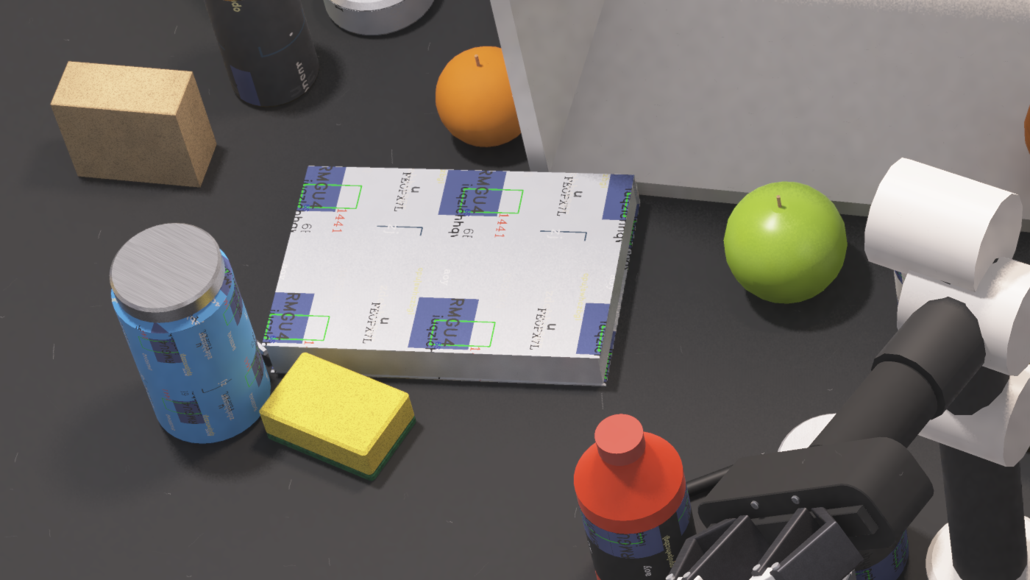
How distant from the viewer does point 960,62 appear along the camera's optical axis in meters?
2.56

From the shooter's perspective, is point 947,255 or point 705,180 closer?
point 947,255

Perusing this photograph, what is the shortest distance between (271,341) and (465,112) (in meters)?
0.22

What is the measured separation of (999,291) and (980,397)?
0.14 m

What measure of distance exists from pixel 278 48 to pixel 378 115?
8.8cm

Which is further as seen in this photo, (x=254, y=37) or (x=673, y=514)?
(x=254, y=37)

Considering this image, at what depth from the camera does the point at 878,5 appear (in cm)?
261.0

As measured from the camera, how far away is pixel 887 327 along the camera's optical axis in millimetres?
2445

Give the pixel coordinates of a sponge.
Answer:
(338,416)

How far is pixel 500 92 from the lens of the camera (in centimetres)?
255.4

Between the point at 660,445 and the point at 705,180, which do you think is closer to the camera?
the point at 660,445

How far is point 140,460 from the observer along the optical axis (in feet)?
8.12

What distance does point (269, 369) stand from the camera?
2.51 meters

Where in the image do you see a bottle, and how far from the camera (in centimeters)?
(633, 501), 225.4 centimeters

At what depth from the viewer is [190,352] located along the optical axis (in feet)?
7.84

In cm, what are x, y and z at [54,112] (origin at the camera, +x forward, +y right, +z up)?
(259.1, -32.7, 12.6)

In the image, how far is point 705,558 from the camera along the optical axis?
1.92 meters

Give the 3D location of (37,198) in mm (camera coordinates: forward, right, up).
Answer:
(2639, -345, 66)

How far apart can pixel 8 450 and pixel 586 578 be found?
424 mm
